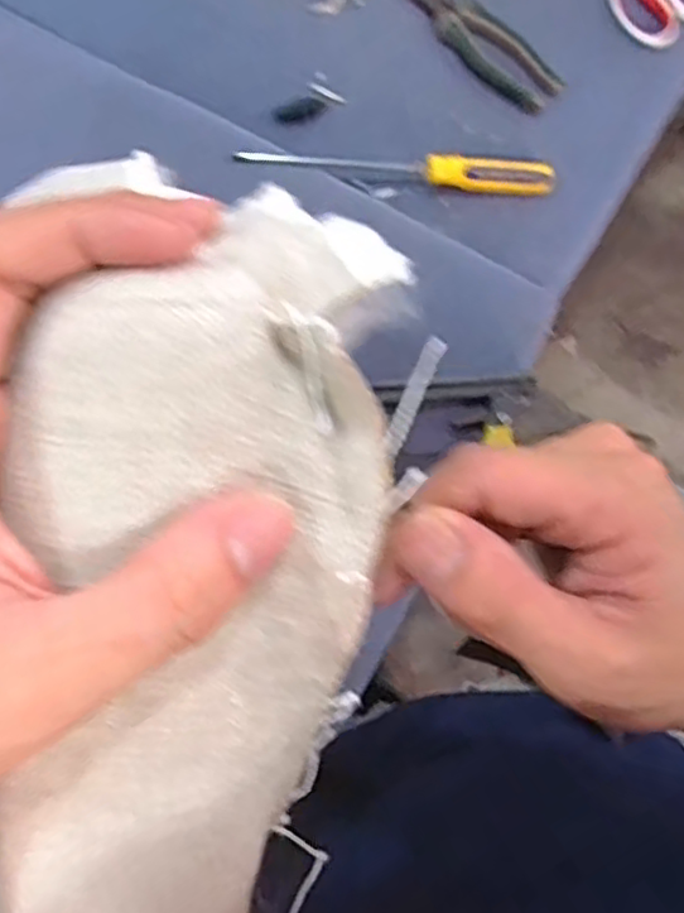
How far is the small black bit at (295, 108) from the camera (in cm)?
71.6
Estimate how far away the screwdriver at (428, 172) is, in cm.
69.3
